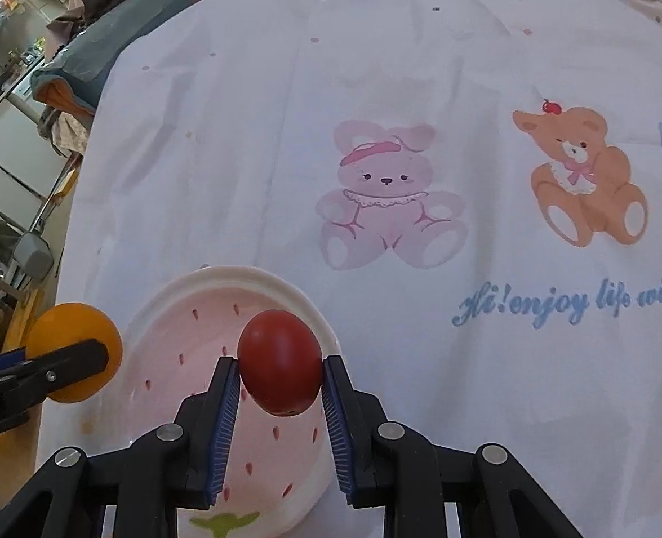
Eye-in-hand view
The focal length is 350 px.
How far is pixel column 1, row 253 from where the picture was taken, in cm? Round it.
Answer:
141 cm
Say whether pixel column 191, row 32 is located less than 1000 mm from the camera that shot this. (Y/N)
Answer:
Y
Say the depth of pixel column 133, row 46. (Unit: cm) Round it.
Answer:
38 cm
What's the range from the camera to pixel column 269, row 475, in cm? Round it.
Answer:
19 cm
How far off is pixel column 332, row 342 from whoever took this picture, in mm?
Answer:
197 mm
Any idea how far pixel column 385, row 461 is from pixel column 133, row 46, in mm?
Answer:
574 mm
